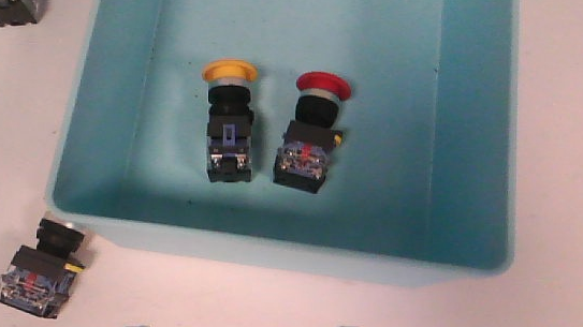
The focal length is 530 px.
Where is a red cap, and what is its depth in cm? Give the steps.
Position in the image: (328, 82)
Opposite edges: (298, 78), (350, 90)
Apparent size = sqrt((350 - 298)^2 + (90 - 78)^2) = 53 px
Physical size ≈ 3.7 cm
Depth = focal length * physical size / apparent size = 530 * 3.7 / 53 = 37.0 cm
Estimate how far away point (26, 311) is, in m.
0.33
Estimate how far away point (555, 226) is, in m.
0.38
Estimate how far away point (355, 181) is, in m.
0.39
